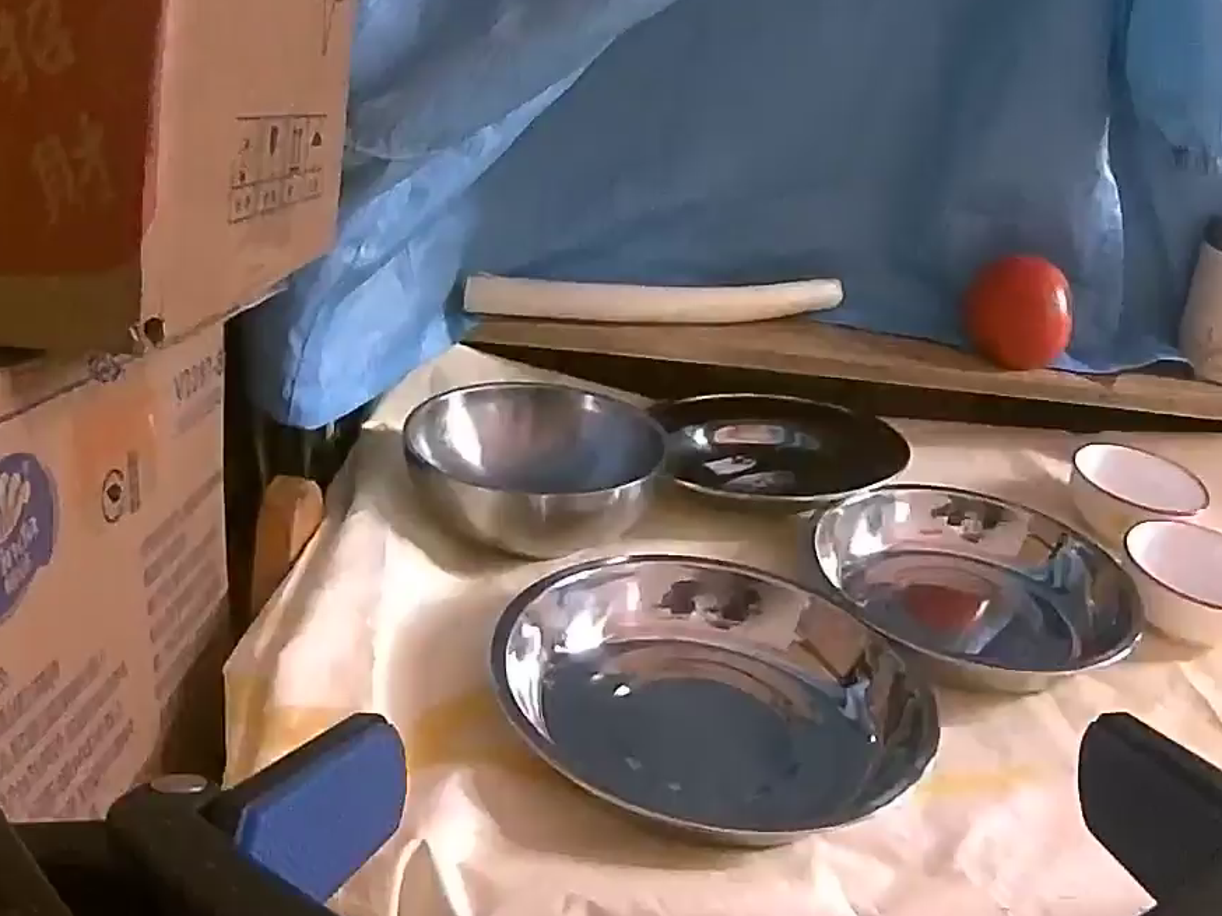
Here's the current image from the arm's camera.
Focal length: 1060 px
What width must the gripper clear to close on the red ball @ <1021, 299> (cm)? Something like 7.4 centimetres.
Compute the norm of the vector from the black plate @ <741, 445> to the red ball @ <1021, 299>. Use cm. Somewhere around 20.8 centimetres.
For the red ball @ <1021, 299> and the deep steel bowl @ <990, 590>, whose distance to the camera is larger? The more distant is the red ball.
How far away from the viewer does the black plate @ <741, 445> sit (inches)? About 25.8 inches from the camera.
